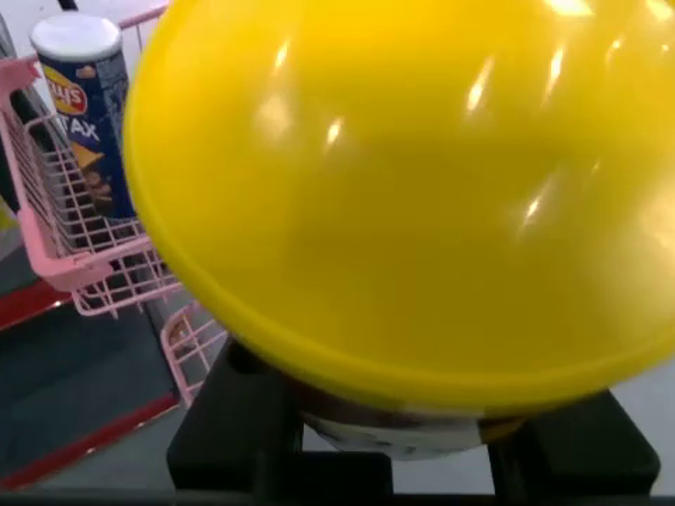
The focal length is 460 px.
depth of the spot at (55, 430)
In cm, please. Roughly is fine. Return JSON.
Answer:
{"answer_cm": 89}
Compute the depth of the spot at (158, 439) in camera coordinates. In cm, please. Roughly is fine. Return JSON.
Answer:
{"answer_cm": 97}
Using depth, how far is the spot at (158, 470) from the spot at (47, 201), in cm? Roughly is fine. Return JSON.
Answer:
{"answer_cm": 68}
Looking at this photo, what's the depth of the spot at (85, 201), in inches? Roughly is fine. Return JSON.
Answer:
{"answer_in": 21}
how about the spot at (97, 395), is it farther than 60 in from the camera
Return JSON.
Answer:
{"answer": false}
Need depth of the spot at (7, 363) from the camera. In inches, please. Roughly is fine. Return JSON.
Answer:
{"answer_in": 37}
